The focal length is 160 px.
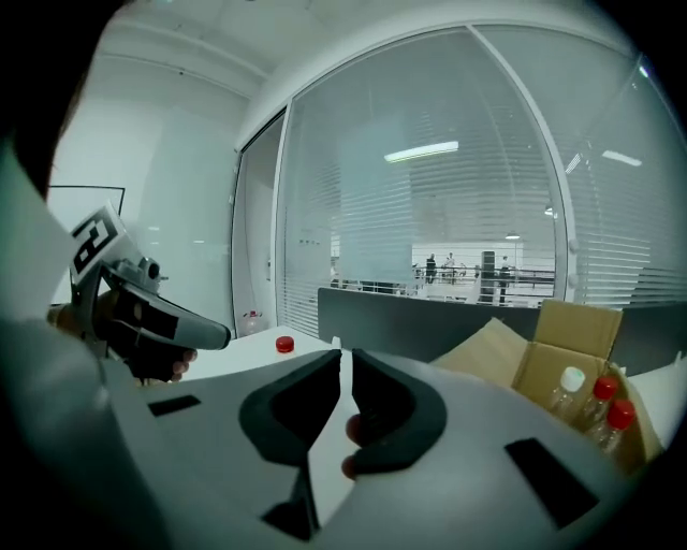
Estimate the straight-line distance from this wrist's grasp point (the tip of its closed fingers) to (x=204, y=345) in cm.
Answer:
12.7

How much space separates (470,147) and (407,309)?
0.589 metres

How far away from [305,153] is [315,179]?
0.222m

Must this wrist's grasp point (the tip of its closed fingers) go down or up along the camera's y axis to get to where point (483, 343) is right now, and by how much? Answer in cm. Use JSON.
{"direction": "down", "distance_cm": 6.5}

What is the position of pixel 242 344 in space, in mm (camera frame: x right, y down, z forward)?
(-451, 330, 604)

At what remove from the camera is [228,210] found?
1405 mm

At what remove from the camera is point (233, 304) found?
1459 millimetres

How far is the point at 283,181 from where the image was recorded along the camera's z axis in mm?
911

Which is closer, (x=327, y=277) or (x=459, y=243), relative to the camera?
(x=459, y=243)

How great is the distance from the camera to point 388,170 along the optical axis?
566mm

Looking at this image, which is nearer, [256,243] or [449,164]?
[449,164]

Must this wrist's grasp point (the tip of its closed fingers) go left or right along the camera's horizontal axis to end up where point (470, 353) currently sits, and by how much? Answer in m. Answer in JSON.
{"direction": "right", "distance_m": 0.182}

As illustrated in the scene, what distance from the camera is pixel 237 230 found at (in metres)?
1.704

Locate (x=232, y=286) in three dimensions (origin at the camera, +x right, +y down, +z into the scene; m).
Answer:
(-1.152, 0.175, 1.461)

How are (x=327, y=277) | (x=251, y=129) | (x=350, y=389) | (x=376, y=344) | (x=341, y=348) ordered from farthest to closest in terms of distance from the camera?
1. (x=251, y=129)
2. (x=327, y=277)
3. (x=341, y=348)
4. (x=376, y=344)
5. (x=350, y=389)

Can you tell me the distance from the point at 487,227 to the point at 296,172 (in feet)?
3.150

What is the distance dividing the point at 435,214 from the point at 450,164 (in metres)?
0.185

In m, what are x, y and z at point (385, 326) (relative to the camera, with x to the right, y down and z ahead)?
(0.138, 0.191, 0.519)

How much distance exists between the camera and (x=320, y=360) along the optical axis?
9.1 centimetres

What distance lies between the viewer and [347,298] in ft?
1.974

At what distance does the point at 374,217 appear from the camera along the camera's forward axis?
0.619 m

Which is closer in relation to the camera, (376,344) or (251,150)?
(376,344)

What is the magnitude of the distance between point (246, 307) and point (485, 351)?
2.152 m

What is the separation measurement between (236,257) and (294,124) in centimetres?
151.0

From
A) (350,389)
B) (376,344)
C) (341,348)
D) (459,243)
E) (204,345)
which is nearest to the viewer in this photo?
(204,345)

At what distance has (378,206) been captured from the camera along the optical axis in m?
0.604

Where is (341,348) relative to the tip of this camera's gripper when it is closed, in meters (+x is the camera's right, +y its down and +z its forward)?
(-0.005, 0.270, 0.513)
